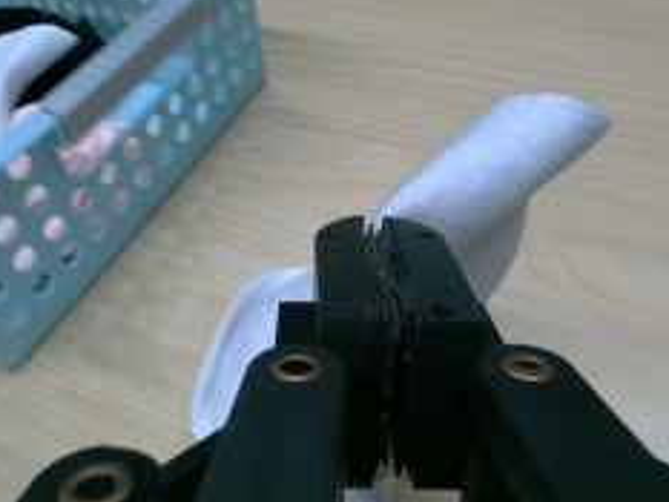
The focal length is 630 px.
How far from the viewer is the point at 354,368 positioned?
81mm

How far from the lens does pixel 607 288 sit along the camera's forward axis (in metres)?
0.231

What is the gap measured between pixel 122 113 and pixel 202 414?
0.588 feet

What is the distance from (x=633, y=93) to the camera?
29.8 centimetres

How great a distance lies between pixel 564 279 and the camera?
0.235 meters

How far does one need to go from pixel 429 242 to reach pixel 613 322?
0.148 m

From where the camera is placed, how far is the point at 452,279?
8.8 centimetres

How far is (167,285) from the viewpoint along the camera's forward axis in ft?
0.811

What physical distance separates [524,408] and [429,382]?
0.015 meters

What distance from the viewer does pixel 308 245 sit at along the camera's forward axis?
0.255 meters

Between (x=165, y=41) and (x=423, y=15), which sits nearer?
(x=165, y=41)

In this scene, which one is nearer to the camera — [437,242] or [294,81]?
[437,242]

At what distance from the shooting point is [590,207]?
0.838ft

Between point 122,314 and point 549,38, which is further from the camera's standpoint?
point 549,38

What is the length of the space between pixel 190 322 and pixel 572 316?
0.139 m

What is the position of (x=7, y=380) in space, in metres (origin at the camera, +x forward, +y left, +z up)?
(0.225, 0.120, -0.047)

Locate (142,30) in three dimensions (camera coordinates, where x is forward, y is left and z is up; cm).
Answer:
(21.5, 6.8, 7.8)

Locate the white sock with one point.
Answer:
(492,167)
